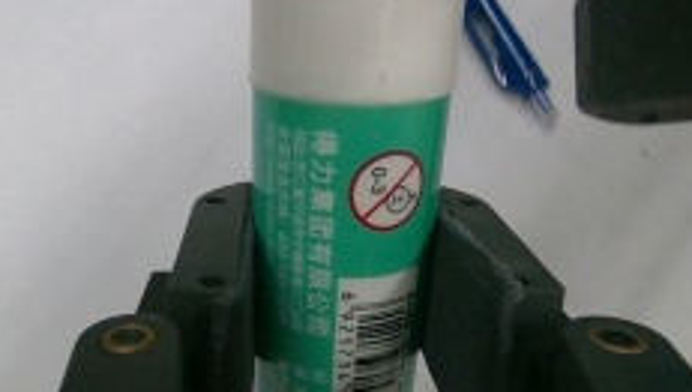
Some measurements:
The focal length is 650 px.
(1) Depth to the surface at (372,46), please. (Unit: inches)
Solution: 3.1in.
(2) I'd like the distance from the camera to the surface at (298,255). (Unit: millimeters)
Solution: 90mm.
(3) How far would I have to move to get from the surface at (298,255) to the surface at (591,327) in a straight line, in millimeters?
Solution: 38mm.
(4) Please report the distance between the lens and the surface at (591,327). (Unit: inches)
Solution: 3.0in.
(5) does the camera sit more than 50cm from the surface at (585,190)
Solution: No.
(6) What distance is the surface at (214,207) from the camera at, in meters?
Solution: 0.099m.
